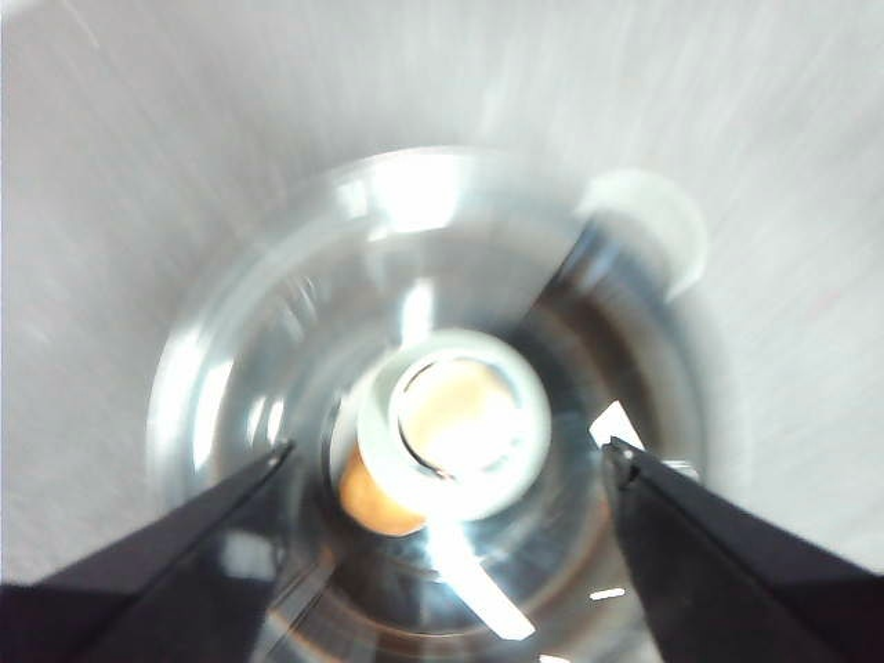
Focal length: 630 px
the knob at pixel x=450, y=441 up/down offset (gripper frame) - 4 centimetres down
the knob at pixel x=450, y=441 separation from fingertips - 9 centimetres
